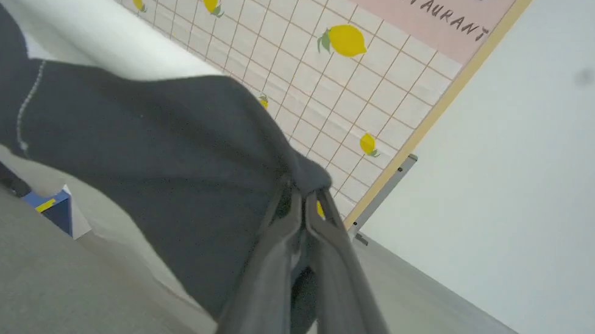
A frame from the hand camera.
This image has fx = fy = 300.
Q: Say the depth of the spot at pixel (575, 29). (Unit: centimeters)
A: ~54 centimeters
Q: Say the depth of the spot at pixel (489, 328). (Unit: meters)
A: ~0.93 meters
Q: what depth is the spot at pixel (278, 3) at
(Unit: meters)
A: ~0.53 meters
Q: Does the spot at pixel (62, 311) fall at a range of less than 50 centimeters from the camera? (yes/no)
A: Yes
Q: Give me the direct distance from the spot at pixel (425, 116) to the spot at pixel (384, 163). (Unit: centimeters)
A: ~12 centimeters
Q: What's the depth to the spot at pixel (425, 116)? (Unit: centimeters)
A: ~53 centimeters
